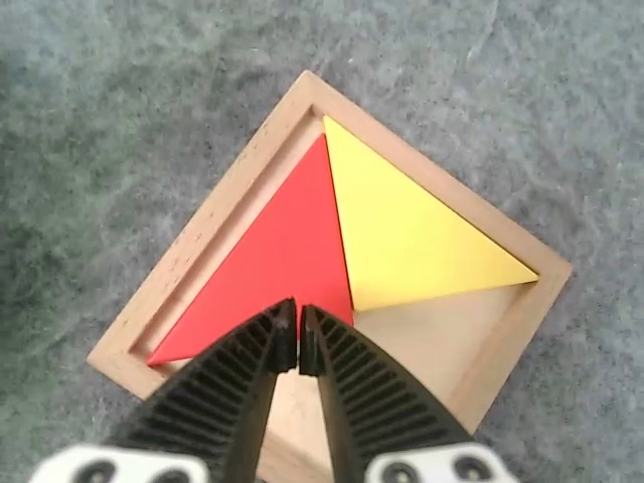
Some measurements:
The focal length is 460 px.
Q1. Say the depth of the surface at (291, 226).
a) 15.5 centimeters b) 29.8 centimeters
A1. a)

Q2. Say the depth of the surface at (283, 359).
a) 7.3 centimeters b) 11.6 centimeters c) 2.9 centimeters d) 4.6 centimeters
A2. b)

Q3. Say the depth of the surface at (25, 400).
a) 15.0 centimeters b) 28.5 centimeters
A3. a)

